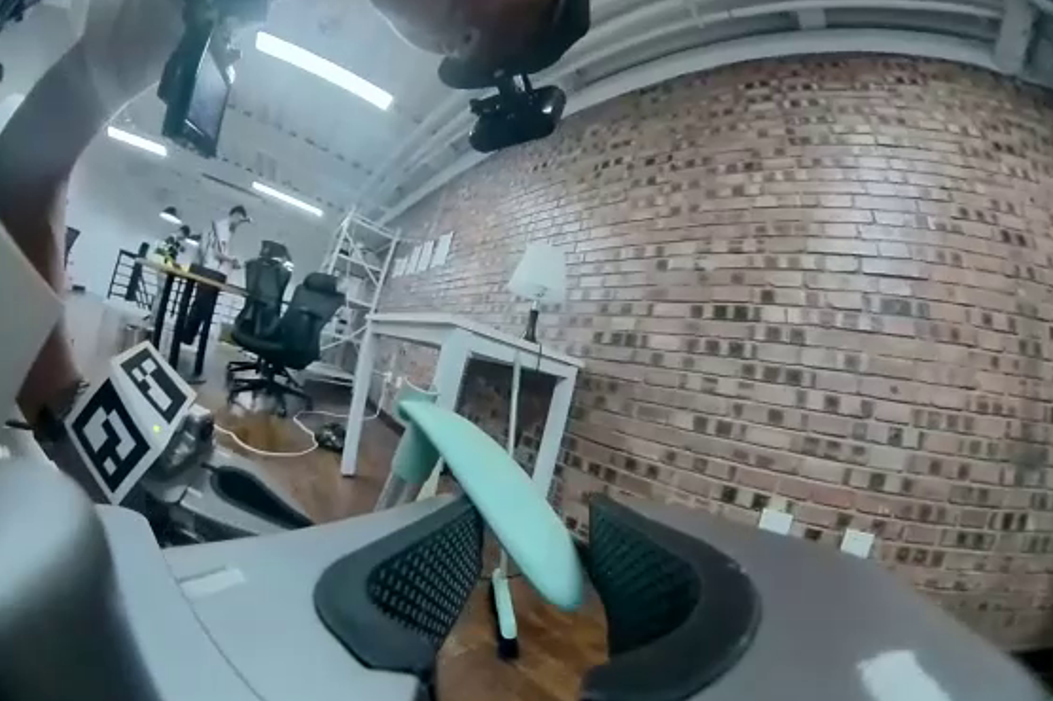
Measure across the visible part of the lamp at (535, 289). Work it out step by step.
Actual size ~ 16.6 cm
Endpoints: (512, 277), (554, 300)
Size in pixels = sqrt((554 - 512)**2 + (300 - 277)**2) = 48 px
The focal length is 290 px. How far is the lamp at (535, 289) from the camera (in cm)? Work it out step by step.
Distance from the camera = focal length * actual size / size in pixels = 290 * 16.6 / 48 = 100.3 cm
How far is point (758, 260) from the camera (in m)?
0.763
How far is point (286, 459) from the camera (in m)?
1.054
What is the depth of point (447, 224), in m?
2.227
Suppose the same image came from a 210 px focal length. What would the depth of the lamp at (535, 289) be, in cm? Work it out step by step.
Distance from the camera = focal length * actual size / size in pixels = 210 * 16.6 / 48 = 72.6 cm
